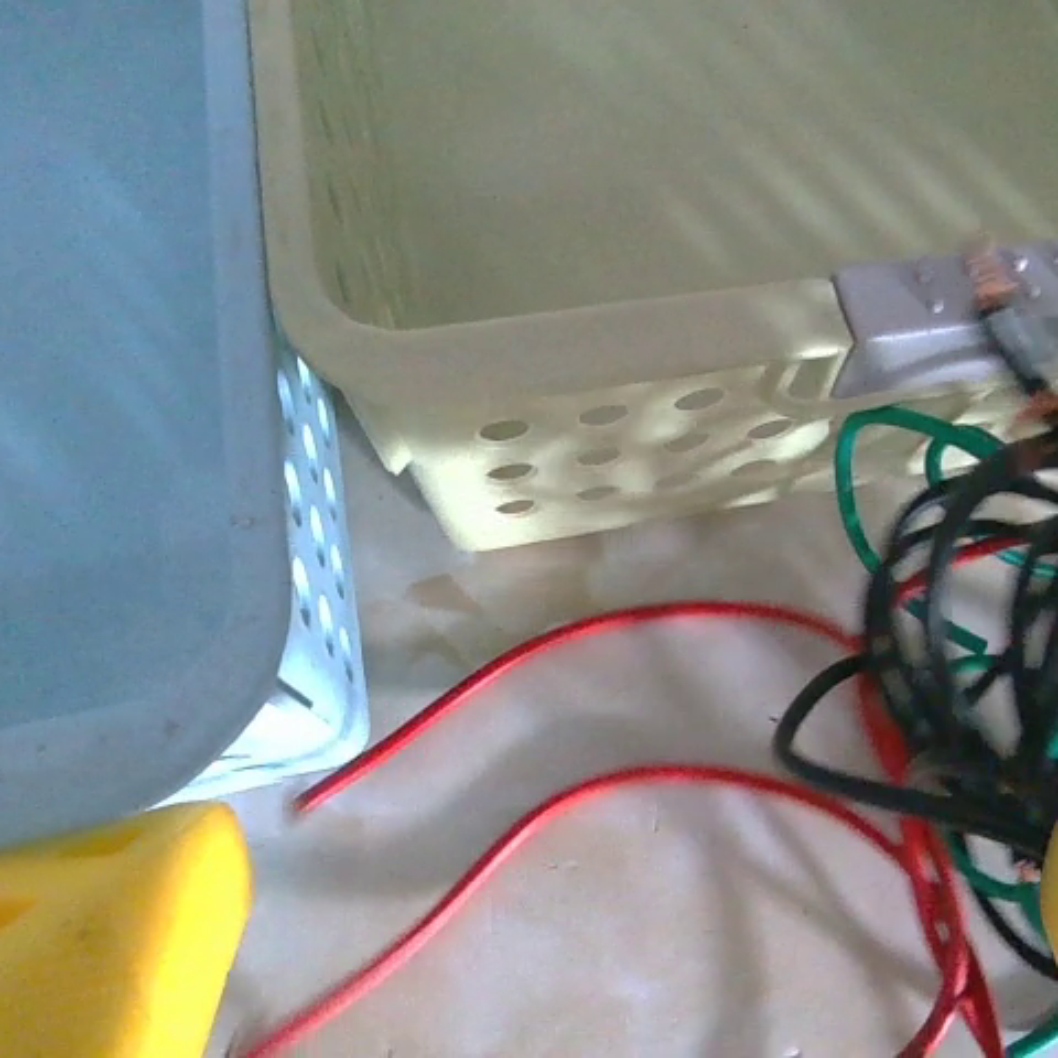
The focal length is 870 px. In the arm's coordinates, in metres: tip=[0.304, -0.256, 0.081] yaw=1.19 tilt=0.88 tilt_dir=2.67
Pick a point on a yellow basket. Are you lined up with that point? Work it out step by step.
Yellow basket: pixel (560, 221)
Going straight down, the gripper lands at: (601, 879)
Error right in the picture: about -0.015 m
Error up in the picture: about 0.144 m
Picture right, in the arm's axes = (cos(yaw), sin(yaw)) = (cos(1.19), sin(1.19)) = (0.372, 0.928)
Picture up, in the arm's axes = (-sin(yaw), cos(yaw)) = (-0.928, 0.372)
Move = error right * picture right + error up * picture up = -0.015 * (0.372, 0.928) + 0.144 * (-0.928, 0.372) = (-0.139, 0.040) m
Target = tip + move = (0.304, -0.256) + (-0.139, 0.040) = (0.165, -0.216) m
Length of the move = sqrt((-0.139)^2 + 0.040^2) = 0.145 m
Lined up (within 0.02 m)? 0.145 >= 0.02, so no
